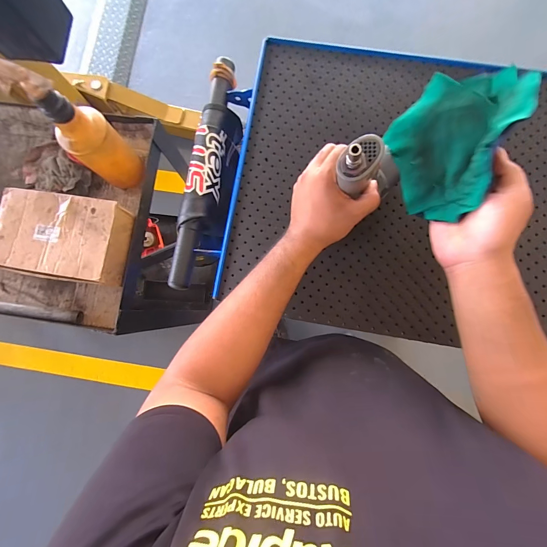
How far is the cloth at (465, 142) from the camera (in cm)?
31.9
